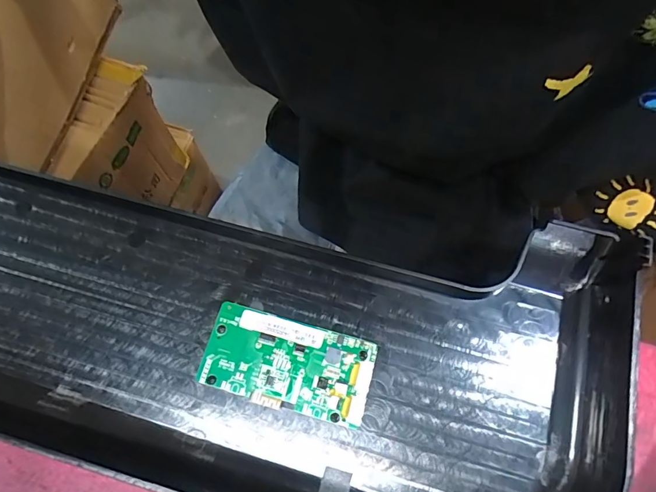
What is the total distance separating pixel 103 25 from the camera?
62.1 centimetres

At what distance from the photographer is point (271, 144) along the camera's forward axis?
20.83 inches

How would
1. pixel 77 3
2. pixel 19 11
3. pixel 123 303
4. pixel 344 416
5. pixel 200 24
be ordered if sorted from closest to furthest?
pixel 344 416 < pixel 123 303 < pixel 19 11 < pixel 77 3 < pixel 200 24

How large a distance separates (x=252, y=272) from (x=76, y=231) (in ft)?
0.389

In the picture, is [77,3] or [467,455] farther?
[77,3]

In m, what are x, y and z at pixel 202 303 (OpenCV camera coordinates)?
(-0.076, 0.035, 0.258)

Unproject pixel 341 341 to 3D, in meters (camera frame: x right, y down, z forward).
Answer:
(0.008, 0.055, 0.244)

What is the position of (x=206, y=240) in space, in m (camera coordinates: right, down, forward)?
(-0.077, -0.003, 0.269)

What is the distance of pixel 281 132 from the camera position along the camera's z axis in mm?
515

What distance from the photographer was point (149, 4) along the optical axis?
125.3 cm

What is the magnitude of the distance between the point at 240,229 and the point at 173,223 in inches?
1.71

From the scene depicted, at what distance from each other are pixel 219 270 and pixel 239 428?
9.2 centimetres

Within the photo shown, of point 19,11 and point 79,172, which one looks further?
point 79,172

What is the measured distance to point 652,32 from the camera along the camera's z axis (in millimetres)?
214

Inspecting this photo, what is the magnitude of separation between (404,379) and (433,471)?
1.93 inches

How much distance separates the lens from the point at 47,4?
503 millimetres

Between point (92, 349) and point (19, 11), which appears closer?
point (92, 349)

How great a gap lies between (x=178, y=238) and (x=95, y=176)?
0.427 m

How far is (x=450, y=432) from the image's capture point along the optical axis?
0.235 m

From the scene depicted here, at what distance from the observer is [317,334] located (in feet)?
0.808

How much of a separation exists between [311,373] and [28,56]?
0.508 meters

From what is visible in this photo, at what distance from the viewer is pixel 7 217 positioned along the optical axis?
0.899ft

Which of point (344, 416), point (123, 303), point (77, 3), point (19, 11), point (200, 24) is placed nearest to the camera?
point (344, 416)
